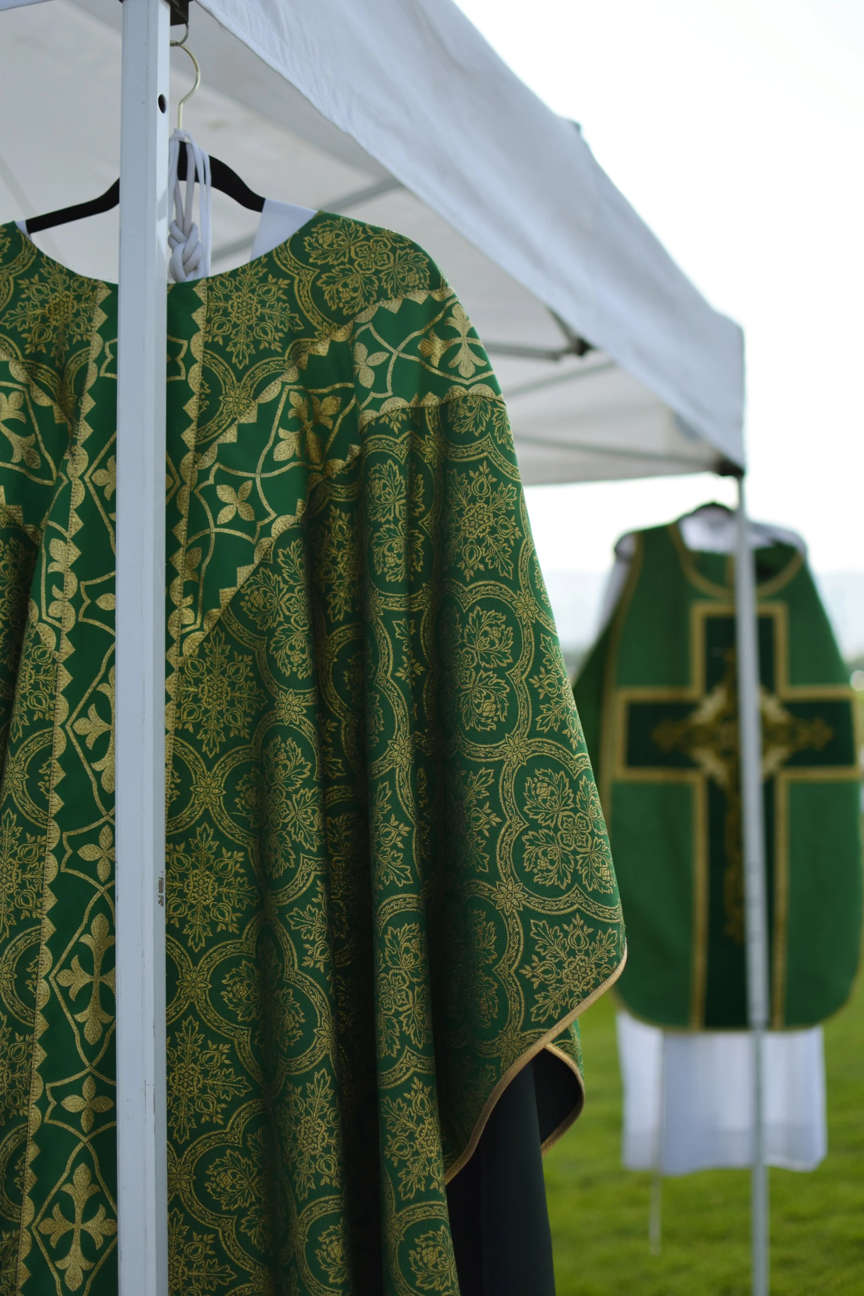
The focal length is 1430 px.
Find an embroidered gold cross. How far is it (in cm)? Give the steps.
Position in the image: (724, 761)
Edges: (732, 649), (732, 937)
Size in the image = 937 - 649 = 288 px
True size ≈ 59.2 cm
Distance from the camera = focal length * true size / size in the image = 1430 * 59.2 / 288 = 293.9 cm
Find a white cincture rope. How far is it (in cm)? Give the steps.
Position in the image: (183, 220)
Edges: (187, 131), (189, 278)
Size in the image = sqrt((189 - 187)^2 + (278 - 131)^2) = 147 px
True size ≈ 12.9 cm
Distance from the camera = focal length * true size / size in the image = 1430 * 12.9 / 147 = 125.5 cm
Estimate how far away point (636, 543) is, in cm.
302.8
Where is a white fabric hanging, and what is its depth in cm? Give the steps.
Position in the image: (719, 1098)
Edges: (626, 1093), (822, 1103)
Size in the image = sqrt((822 - 626)^2 + (1103 - 1093)^2) = 196 px
True size ≈ 40.5 cm
Distance from the camera = focal length * true size / size in the image = 1430 * 40.5 / 196 = 295.5 cm
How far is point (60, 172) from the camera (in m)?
1.850
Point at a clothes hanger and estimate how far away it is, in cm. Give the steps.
Position in the image: (112, 193)
Edges: (28, 232), (213, 157)
Size in the image = sqrt((213 - 28)^2 + (232 - 157)^2) = 200 px
True size ≈ 18.2 cm
Distance from the camera = focal length * true size / size in the image = 1430 * 18.2 / 200 = 130.1 cm
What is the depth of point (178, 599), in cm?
117.4
